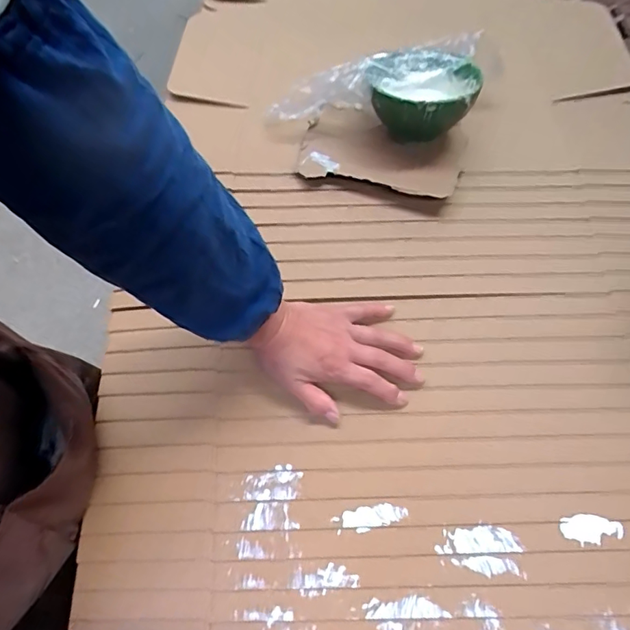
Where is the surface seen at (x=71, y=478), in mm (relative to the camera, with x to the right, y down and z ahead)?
(-212, 143, 421)

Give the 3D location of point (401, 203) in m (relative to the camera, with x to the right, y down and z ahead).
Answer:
(0.103, -0.133, 0.596)

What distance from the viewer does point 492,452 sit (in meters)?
0.47

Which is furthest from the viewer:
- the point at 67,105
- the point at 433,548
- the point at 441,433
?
the point at 441,433

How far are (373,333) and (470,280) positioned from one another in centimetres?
13.3

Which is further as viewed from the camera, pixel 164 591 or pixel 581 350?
pixel 581 350

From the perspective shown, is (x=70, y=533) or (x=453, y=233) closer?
(x=70, y=533)

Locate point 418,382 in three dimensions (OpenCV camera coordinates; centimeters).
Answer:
(10.3, 6.8, 49.2)

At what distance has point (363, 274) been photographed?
1.824ft

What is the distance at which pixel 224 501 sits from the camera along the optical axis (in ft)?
1.51

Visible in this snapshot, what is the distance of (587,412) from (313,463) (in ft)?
0.89

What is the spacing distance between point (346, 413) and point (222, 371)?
13.7cm

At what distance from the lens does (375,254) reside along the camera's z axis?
1.859 feet

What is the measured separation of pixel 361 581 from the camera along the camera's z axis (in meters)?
0.43

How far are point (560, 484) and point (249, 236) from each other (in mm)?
359

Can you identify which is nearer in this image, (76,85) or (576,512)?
(76,85)

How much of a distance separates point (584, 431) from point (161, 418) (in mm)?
419

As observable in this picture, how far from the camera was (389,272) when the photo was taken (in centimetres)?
55.3

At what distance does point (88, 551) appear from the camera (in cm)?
45.7

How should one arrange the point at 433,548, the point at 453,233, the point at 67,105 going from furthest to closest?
the point at 453,233, the point at 433,548, the point at 67,105

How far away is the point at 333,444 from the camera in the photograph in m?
0.48

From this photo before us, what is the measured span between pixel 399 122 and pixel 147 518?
0.52 metres

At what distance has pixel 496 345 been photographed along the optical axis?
20.18 inches
